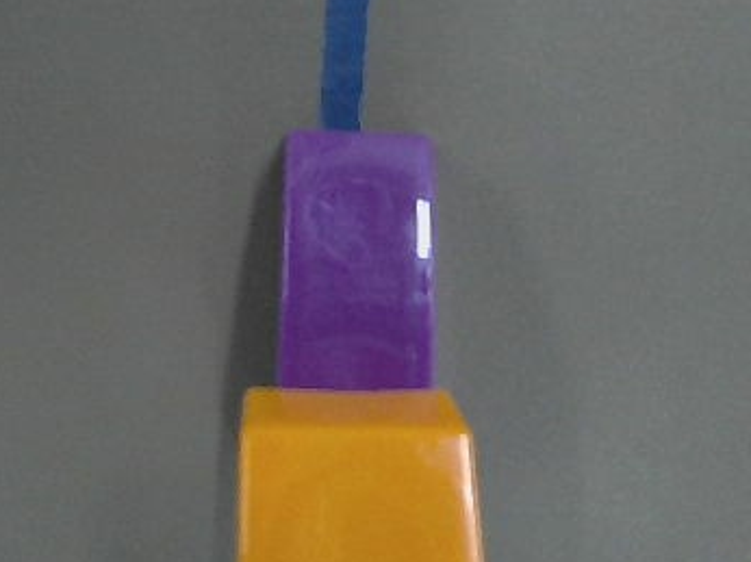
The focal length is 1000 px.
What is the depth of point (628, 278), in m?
0.23
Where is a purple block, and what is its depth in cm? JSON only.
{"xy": [359, 189], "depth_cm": 20.9}
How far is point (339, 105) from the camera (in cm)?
23.4
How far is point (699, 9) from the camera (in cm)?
23.0
